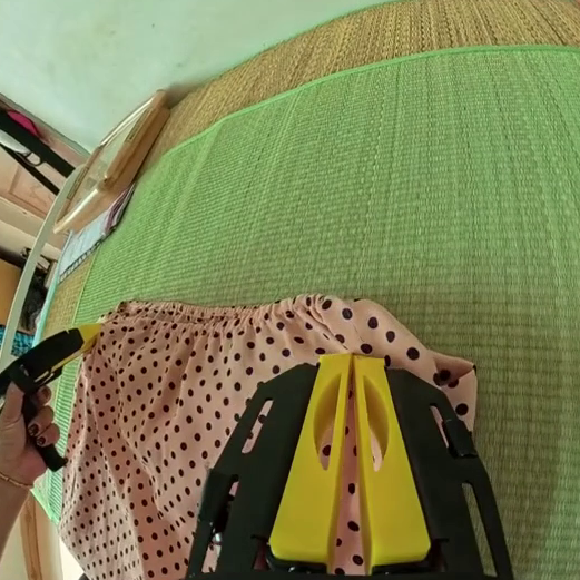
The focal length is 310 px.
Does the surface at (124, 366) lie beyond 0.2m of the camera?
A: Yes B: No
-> A
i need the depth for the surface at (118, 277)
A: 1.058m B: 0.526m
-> B
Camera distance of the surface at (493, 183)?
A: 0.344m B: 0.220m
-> B
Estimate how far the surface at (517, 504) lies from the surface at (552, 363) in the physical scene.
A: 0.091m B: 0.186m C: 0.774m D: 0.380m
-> A
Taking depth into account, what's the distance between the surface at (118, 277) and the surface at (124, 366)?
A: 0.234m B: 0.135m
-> A
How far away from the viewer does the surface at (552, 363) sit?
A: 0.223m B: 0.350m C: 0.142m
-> C
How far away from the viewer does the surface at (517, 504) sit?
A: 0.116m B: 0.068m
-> A
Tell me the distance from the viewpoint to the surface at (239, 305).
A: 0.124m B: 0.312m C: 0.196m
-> B
